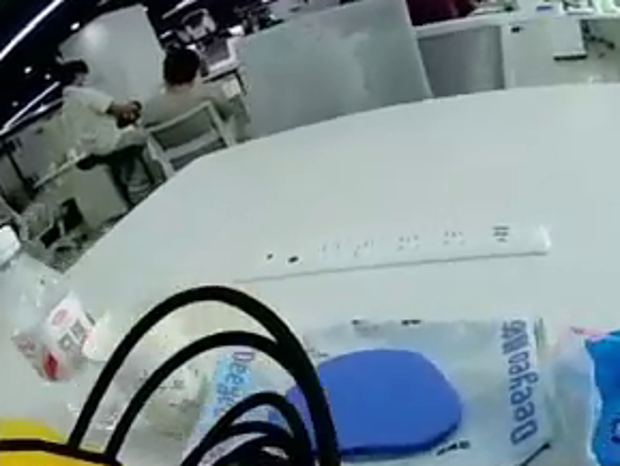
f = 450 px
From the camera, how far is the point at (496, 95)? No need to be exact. 83 cm.
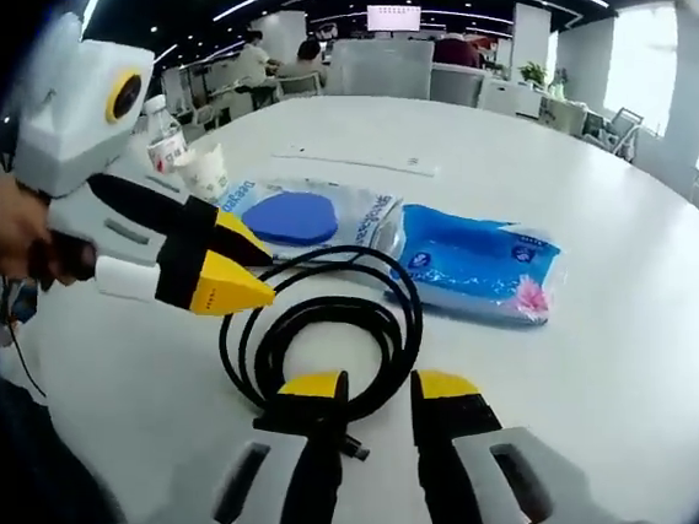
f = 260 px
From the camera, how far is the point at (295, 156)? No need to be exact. 43 cm.
